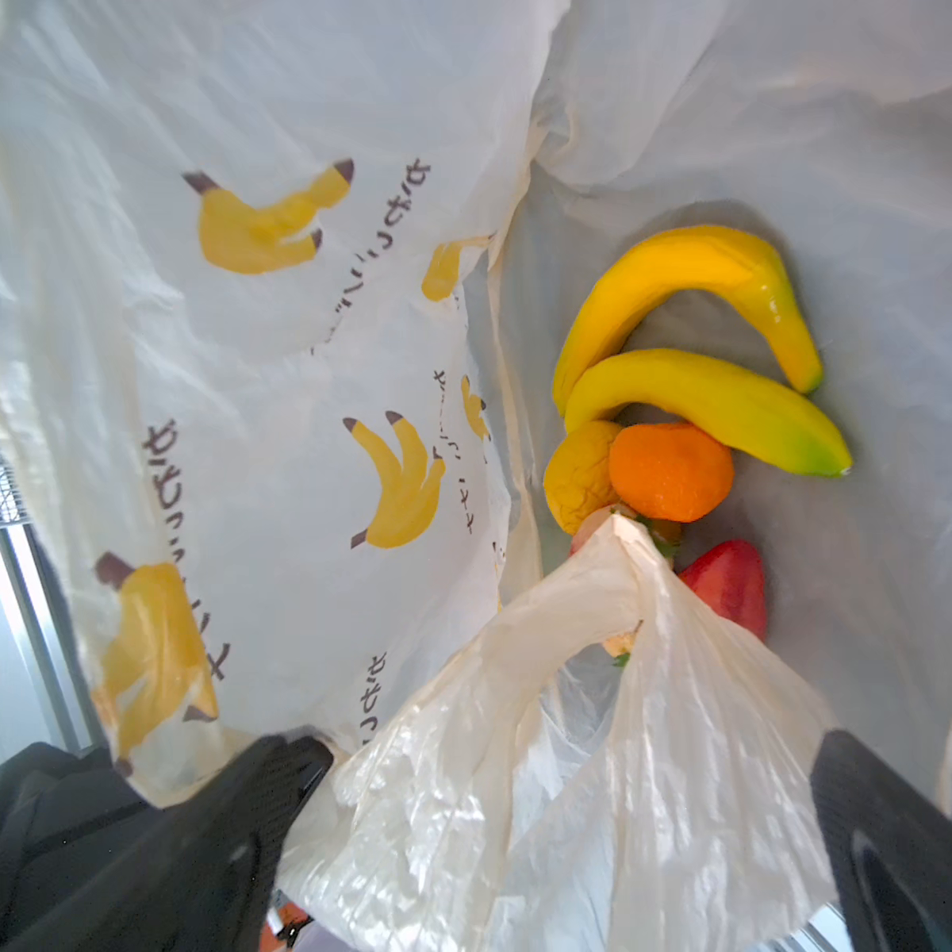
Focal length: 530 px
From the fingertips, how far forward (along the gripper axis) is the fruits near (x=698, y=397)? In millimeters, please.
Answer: 176
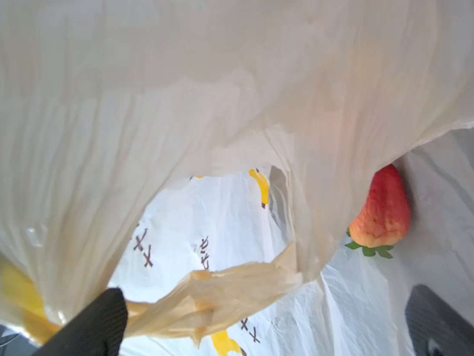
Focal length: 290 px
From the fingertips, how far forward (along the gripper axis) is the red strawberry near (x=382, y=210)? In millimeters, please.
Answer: 123
